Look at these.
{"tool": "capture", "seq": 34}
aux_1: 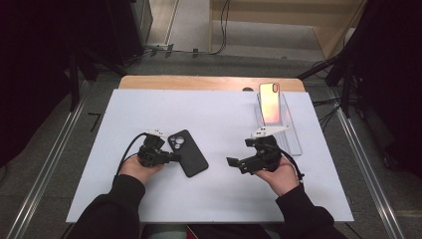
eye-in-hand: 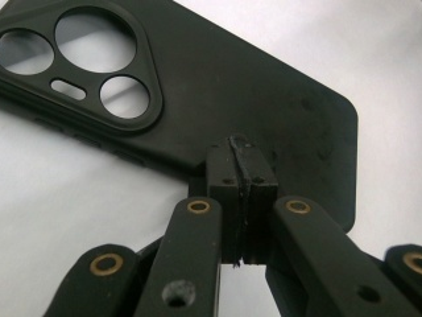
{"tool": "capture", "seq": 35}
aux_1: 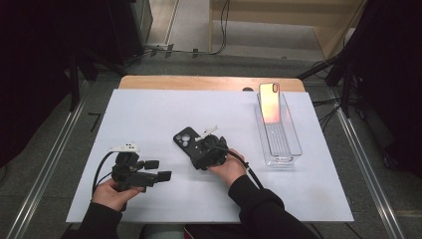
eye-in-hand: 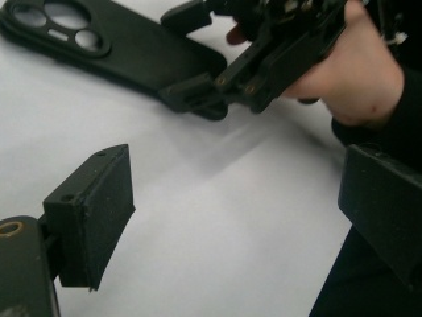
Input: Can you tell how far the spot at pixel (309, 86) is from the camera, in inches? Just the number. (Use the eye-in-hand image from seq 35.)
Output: 8.6
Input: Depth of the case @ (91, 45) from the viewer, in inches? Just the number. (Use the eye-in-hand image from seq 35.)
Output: 7.9
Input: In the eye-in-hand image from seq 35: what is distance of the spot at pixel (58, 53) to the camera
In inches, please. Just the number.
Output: 7.2
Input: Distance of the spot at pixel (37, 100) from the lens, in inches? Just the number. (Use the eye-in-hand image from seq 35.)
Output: 6.6
